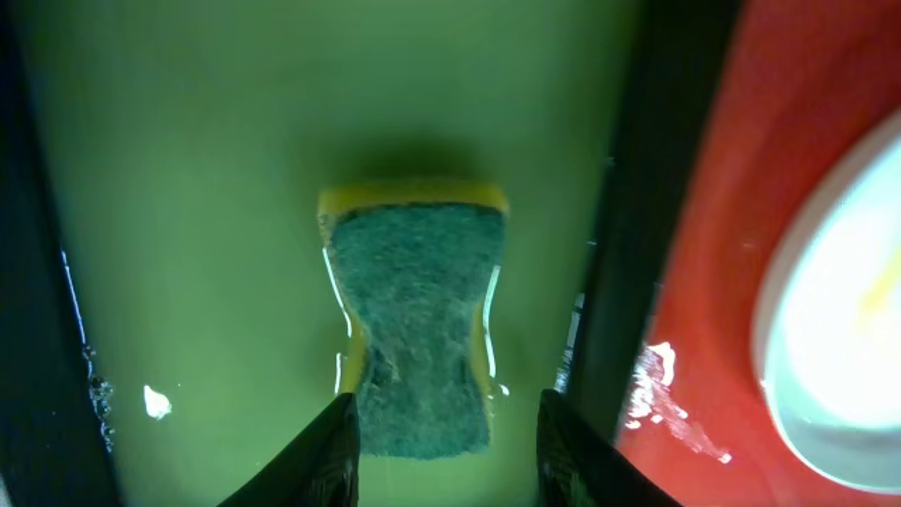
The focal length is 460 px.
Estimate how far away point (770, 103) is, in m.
0.152
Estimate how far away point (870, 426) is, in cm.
20.8
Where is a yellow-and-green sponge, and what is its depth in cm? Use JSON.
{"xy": [420, 324], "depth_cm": 14.0}
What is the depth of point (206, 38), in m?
0.129
